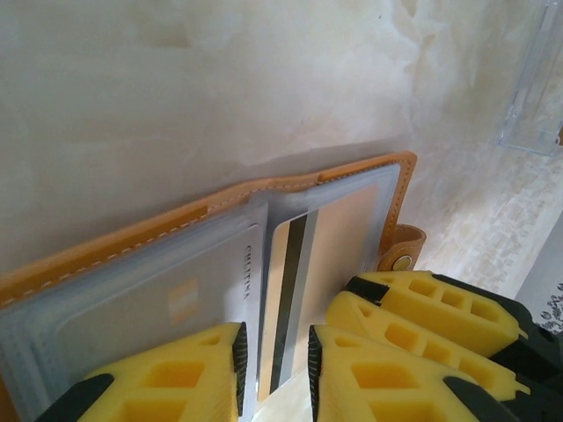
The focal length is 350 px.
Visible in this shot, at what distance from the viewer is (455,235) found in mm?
244

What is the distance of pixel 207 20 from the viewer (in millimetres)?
76

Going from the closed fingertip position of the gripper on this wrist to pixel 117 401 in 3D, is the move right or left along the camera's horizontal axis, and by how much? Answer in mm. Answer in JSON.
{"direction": "left", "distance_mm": 27}

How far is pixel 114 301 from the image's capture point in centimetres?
7.4

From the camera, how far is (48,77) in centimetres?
6.3

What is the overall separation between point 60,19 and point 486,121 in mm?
210

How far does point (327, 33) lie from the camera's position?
9.9 centimetres

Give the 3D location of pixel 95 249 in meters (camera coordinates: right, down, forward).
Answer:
(-0.041, 0.008, 0.078)

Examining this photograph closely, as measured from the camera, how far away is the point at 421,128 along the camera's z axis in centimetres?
15.4

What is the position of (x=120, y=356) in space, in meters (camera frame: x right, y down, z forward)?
(-0.035, 0.032, 0.078)

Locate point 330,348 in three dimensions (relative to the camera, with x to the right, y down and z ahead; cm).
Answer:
(1.2, 2.9, 7.5)

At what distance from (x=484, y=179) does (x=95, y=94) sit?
244 mm

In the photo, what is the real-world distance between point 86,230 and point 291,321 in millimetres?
78

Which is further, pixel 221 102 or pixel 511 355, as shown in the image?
pixel 511 355

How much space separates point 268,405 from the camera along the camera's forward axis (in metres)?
0.171

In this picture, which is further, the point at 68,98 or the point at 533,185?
the point at 533,185

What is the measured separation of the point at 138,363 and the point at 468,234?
26.2 cm

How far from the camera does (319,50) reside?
0.328 ft

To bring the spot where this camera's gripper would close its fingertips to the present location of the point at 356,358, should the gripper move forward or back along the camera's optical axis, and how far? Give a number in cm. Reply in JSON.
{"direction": "back", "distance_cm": 2.3}

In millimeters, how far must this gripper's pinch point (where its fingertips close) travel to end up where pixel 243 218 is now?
34

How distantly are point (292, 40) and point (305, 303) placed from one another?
0.089 m

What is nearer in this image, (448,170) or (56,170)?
(56,170)

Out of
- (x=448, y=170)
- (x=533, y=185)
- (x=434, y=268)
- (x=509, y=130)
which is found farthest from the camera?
(x=533, y=185)

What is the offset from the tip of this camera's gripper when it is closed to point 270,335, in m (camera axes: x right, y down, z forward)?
(-0.003, 0.008, 0.028)

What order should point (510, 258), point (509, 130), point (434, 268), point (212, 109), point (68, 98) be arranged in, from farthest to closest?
point (510, 258) > point (434, 268) > point (509, 130) > point (212, 109) > point (68, 98)

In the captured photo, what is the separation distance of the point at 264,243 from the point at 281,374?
0.235 feet

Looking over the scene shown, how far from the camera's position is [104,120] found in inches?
2.82
